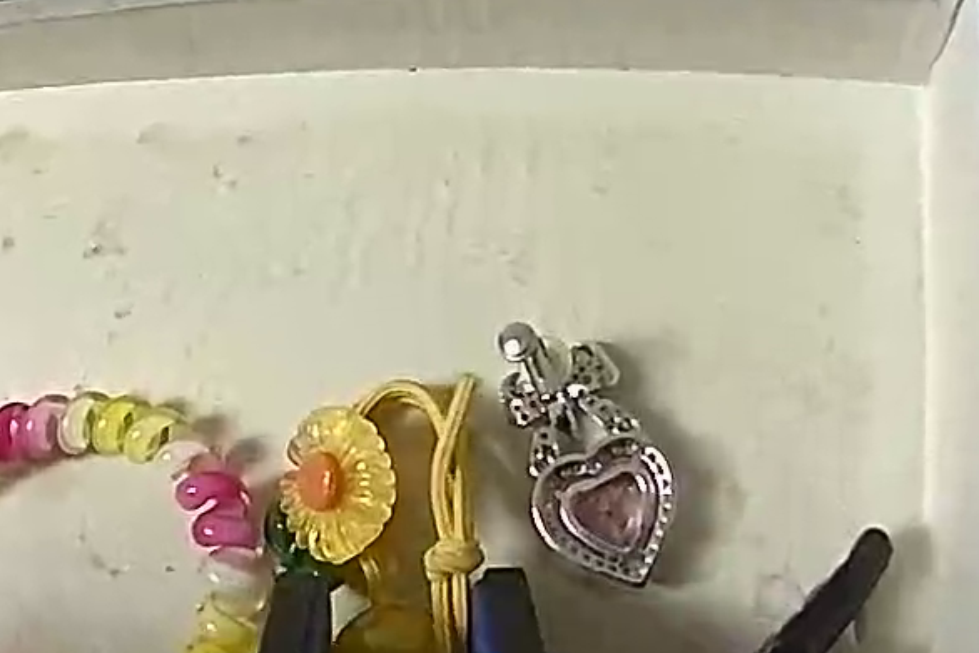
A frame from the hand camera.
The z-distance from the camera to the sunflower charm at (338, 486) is 12.3 cm.
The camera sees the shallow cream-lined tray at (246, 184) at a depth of 15.6 cm.
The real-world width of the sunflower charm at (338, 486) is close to 1.4 cm.
